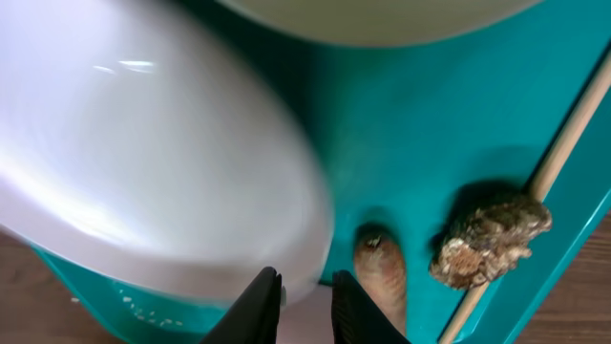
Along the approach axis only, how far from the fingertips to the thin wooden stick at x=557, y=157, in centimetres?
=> The thin wooden stick at x=557, y=157: 5.1cm.
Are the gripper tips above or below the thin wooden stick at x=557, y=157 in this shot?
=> The gripper tips appear below the thin wooden stick at x=557, y=157 in the shot.
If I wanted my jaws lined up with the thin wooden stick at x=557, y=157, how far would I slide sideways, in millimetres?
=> That's 109mm to the right.
